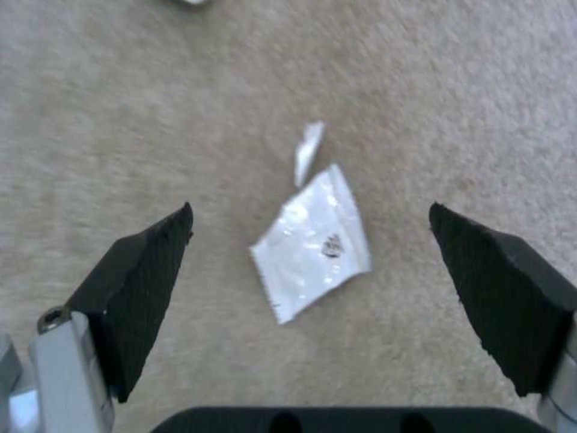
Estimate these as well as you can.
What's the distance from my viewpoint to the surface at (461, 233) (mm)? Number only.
104

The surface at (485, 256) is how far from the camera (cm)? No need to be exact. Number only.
9

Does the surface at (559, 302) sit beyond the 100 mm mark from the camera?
No

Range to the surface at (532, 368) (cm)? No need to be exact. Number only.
8

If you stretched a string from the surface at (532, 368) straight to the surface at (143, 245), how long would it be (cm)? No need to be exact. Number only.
11

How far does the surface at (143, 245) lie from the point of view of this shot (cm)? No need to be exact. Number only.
9

